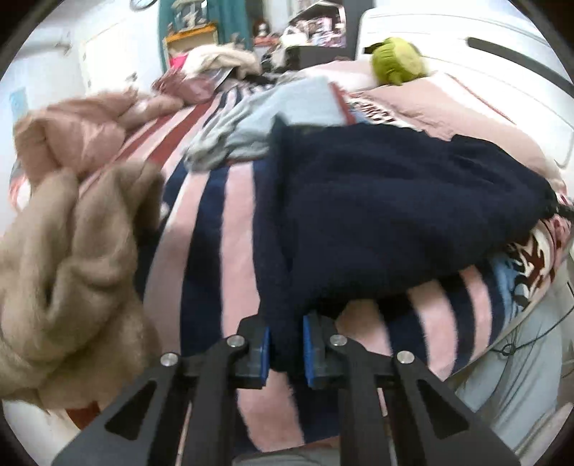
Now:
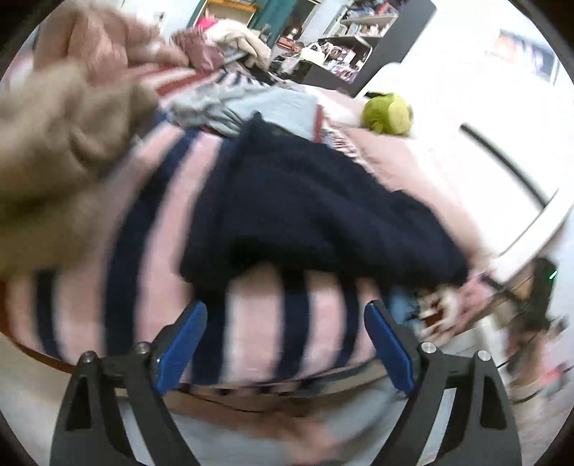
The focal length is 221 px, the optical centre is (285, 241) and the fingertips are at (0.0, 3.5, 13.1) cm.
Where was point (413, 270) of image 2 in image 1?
[509, 233]
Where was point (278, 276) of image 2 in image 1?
[375, 311]
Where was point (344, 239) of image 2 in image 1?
[436, 236]
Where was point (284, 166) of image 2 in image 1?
[332, 171]
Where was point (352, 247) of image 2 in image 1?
[448, 242]
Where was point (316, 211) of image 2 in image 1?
[393, 217]
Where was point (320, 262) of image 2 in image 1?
[418, 277]
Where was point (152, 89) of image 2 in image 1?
[142, 161]
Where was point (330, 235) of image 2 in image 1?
[418, 239]
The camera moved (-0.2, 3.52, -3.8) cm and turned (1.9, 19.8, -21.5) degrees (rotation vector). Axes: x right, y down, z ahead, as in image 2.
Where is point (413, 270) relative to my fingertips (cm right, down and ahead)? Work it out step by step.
In image 1: (509, 233)
Lens distortion: too large to triangulate
Depth ≈ 23.9 cm
Right of the camera ≈ 15.8 cm
Down from the camera ≈ 3.5 cm
From the fingertips = (right, down, depth) - fingertips = (15.8, 3.5, 23.9) - (0.0, 3.5, 13.1) = (15.8, 0.0, 10.8) cm
Is that point where the fingertips would close? no
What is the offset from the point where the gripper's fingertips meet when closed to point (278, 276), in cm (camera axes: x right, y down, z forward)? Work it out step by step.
In image 1: (375, 311)
Lens distortion: too large to triangulate
Depth ≈ 18.9 cm
Right of the camera = (x - centre x) * depth / focal length = (278 - 285) * 18.9 / 221 = -0.6 cm
Down from the camera = (y - centre y) * depth / focal length = (276 - 241) * 18.9 / 221 = 3.0 cm
From the fingertips = (right, down, depth) - fingertips = (-0.6, 3.0, 18.9) - (0.0, 3.5, 13.1) = (-0.6, -0.5, 5.8) cm
Is that point where the fingertips would close? no
